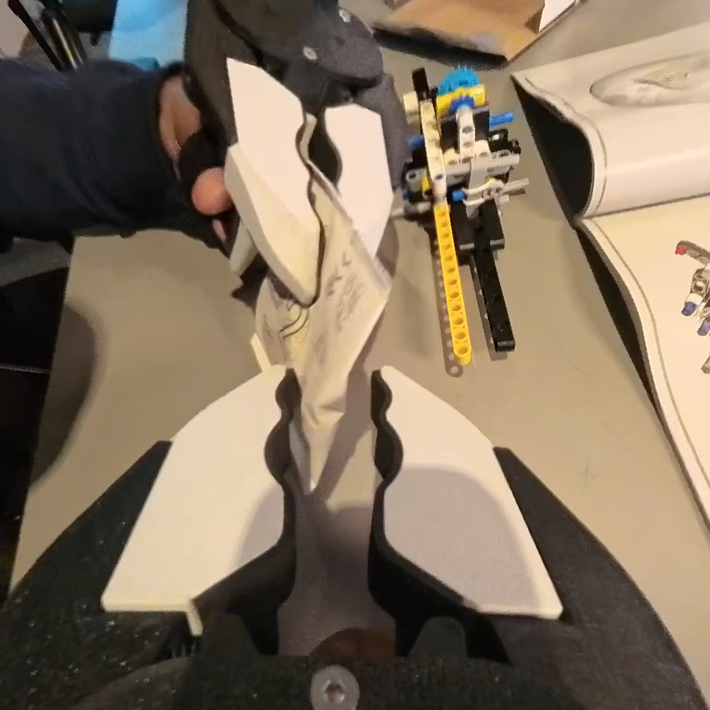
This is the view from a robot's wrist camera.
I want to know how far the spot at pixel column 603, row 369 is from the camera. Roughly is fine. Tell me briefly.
Looking through the camera, the spot at pixel column 603, row 369 is about 20 cm away.
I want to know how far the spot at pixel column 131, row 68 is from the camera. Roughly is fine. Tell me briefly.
Looking through the camera, the spot at pixel column 131, row 68 is about 28 cm away.
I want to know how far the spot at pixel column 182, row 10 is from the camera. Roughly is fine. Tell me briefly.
Looking through the camera, the spot at pixel column 182, row 10 is about 52 cm away.
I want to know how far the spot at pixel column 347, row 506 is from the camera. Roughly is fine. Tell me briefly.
Looking through the camera, the spot at pixel column 347, row 506 is about 19 cm away.
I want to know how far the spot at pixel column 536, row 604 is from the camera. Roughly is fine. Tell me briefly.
Looking through the camera, the spot at pixel column 536, row 604 is about 6 cm away.
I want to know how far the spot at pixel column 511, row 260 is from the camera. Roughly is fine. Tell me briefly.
Looking through the camera, the spot at pixel column 511, row 260 is about 25 cm away.
